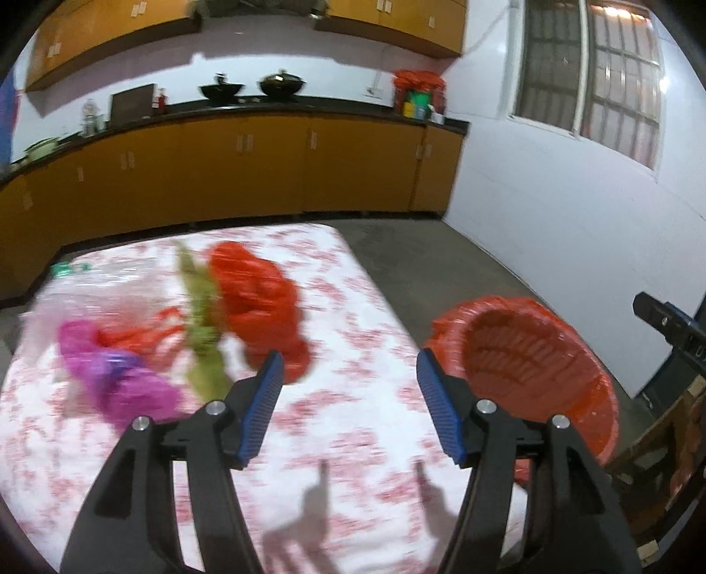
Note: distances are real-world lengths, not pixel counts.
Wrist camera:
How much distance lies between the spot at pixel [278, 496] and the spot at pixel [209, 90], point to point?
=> That's roughly 75 inches.
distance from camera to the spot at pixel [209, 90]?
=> It's roughly 46 inches from the lens.
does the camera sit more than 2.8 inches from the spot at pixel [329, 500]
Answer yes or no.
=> yes
